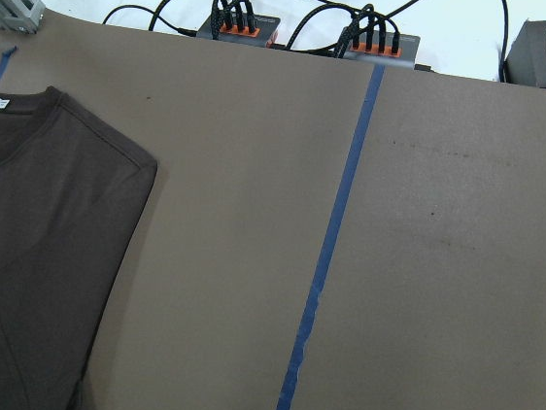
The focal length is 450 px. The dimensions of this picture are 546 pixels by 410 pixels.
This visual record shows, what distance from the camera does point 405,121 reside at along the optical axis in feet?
1.321

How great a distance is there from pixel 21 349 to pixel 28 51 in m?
0.321

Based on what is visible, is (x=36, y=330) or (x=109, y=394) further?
(x=36, y=330)

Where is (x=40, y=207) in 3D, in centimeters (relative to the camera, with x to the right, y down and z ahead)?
(-22.3, 0.2, 43.3)

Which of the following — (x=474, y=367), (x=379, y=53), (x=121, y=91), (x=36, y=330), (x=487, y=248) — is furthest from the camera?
(x=379, y=53)

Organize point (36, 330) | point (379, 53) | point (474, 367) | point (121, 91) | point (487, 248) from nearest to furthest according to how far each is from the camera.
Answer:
point (474, 367) < point (487, 248) < point (36, 330) < point (121, 91) < point (379, 53)

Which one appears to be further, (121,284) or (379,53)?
(379,53)

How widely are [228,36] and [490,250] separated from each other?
38.4 cm

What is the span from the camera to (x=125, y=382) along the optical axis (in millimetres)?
365

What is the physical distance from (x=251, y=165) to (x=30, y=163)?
0.225 m

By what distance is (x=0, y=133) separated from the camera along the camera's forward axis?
46.9 centimetres

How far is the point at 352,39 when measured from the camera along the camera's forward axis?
0.524 metres

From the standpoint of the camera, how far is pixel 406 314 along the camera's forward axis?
1.138ft

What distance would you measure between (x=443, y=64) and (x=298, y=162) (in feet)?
0.807

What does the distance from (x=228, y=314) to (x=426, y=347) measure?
0.157 metres

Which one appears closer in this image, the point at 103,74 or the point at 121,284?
the point at 121,284

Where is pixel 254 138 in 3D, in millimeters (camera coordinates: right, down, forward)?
(-18, -62, 422)

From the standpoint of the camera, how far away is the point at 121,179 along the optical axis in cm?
42.7

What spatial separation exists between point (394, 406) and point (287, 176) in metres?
0.205

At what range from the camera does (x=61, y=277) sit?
15.88 inches

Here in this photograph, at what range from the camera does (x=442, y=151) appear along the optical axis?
38.8 centimetres

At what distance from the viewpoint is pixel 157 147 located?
43.6 cm

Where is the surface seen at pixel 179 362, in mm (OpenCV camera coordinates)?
(-76, 128, 363)
